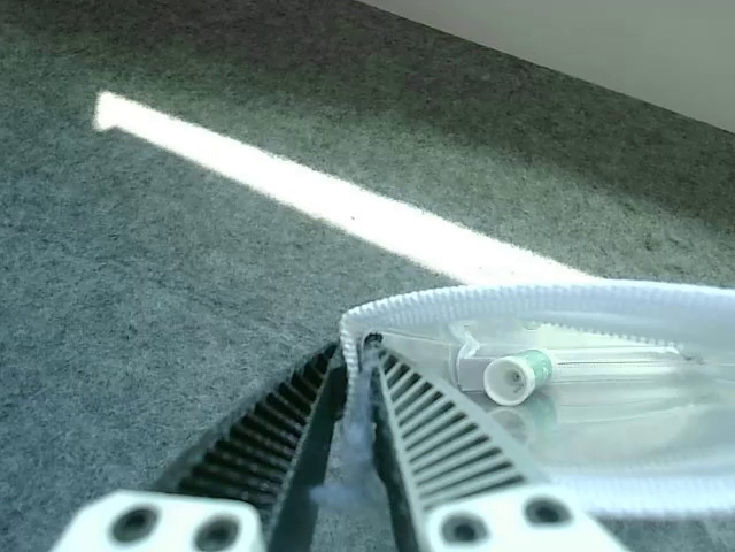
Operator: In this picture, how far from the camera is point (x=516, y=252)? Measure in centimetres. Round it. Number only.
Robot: 32
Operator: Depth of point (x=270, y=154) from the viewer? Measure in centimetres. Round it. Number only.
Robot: 33
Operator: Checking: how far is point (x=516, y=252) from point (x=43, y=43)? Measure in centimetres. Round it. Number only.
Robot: 34
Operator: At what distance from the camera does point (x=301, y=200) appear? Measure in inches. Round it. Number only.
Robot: 13
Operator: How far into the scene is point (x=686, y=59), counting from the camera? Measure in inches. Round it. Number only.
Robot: 15
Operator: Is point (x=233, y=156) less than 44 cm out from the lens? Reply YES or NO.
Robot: YES
